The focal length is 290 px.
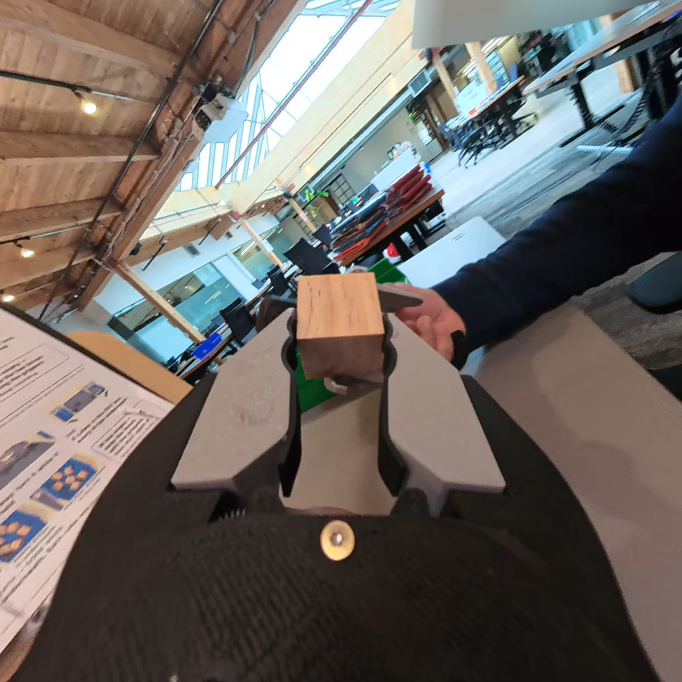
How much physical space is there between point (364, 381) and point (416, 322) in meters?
0.103

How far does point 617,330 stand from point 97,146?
16.743ft

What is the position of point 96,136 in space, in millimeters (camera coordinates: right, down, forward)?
(-2949, -2465, 3445)

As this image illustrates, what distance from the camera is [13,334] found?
1.215 feet

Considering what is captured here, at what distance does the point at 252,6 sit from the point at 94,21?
5.422 feet

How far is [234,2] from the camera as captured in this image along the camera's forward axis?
312.0cm

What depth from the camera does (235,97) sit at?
141.20 inches

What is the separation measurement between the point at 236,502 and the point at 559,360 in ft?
0.975

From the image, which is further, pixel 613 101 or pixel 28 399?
pixel 613 101

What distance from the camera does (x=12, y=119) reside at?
8.682 feet

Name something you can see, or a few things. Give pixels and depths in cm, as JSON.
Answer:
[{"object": "grey table", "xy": [575, 424], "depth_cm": 21.2}, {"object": "wooden cube", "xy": [339, 325], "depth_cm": 12.6}, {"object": "printed sheet", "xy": [55, 443], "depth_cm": 33.2}]

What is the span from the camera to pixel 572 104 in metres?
3.982

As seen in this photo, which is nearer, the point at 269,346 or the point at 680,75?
the point at 269,346

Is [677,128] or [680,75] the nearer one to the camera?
[677,128]

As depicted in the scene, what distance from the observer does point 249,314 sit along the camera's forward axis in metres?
3.397

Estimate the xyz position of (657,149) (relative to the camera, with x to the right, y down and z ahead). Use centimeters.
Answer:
(29.2, -17.7, 26.4)

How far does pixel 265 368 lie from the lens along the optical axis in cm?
9.5

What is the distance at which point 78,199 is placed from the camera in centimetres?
415.8
